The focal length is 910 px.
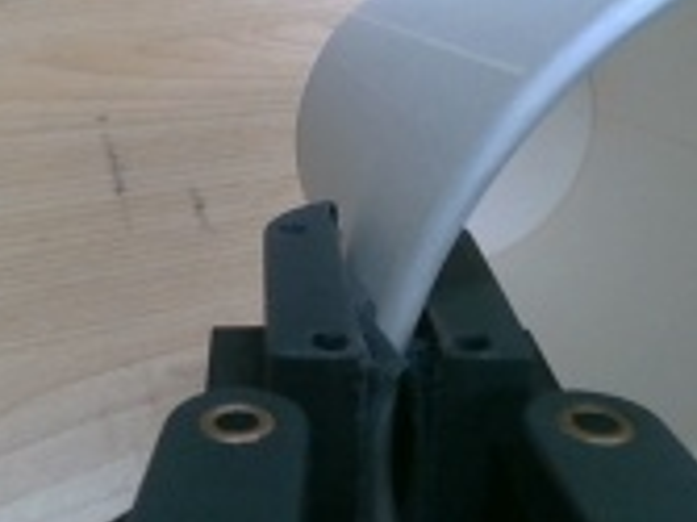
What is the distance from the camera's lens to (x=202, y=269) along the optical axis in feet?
0.813

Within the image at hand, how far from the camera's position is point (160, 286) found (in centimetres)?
24.2

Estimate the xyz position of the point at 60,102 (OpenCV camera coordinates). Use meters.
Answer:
(-0.088, -0.048, 0.267)

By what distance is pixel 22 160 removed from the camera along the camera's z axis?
25.2 centimetres

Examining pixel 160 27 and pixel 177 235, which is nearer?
pixel 177 235

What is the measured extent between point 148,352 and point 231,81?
0.326ft

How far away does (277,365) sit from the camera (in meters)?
0.079

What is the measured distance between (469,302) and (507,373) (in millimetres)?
10

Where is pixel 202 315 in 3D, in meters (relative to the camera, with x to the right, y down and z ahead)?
(-0.039, 0.014, 0.241)

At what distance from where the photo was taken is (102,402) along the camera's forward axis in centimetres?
22.1

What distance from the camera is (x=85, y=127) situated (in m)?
0.264

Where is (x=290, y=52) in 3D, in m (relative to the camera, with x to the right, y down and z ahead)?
(-0.020, -0.070, 0.300)

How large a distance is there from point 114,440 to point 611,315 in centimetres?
11.8

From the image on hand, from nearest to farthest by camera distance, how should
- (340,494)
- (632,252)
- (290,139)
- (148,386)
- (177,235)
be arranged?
(340,494), (632,252), (148,386), (177,235), (290,139)

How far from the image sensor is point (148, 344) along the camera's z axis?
233 millimetres

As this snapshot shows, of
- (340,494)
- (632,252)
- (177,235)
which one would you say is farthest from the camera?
(177,235)

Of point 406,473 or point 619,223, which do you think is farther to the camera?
point 619,223

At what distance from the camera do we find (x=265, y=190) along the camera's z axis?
267 millimetres

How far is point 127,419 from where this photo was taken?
220 millimetres

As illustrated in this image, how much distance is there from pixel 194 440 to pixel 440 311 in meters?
0.027

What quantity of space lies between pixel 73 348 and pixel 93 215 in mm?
42

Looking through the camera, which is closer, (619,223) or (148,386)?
(619,223)
